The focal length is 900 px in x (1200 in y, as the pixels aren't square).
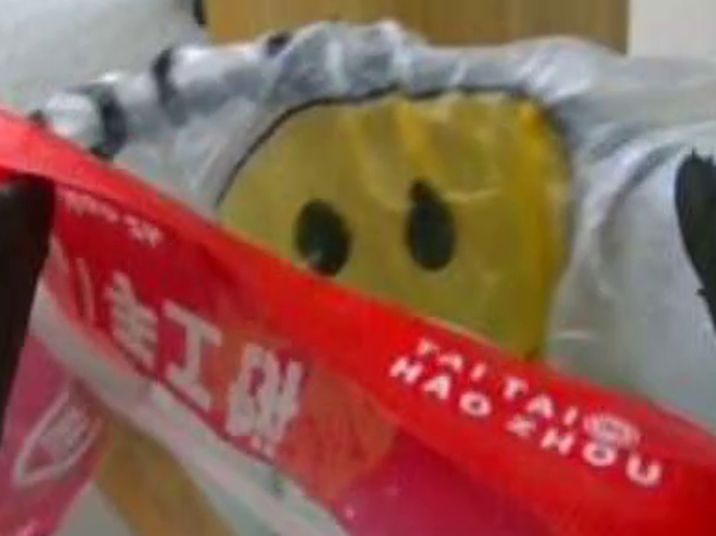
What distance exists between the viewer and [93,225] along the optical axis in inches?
5.55

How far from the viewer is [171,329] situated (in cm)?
14.5

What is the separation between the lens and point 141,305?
14.5 cm

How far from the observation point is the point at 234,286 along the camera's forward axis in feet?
0.456
